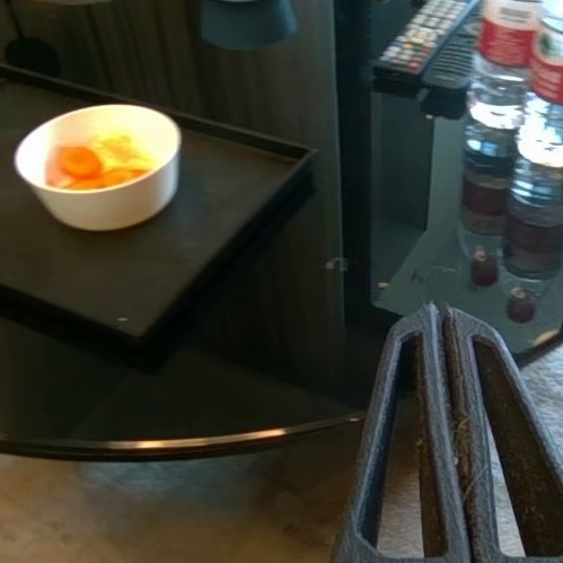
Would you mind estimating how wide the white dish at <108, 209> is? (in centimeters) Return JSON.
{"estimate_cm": 12.0}
